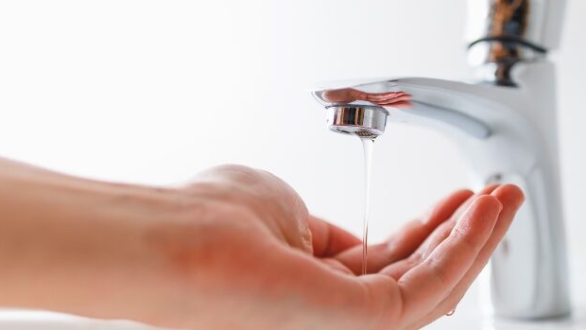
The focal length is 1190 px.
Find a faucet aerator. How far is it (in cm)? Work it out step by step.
Pixel: (357, 120)
Edge pixels: (327, 117), (386, 123)
Size in pixels = √((386 − 327)² + (123 − 117)²) = 59 px
Real size ≈ 2.2 cm
Depth = focal length × real size ÷ size in pixels = 1190 × 2.2 ÷ 59 = 44.4 cm
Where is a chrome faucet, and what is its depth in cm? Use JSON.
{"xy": [491, 102], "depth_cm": 49.7}
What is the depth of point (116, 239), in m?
0.367
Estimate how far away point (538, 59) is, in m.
0.513
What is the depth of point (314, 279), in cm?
37.7
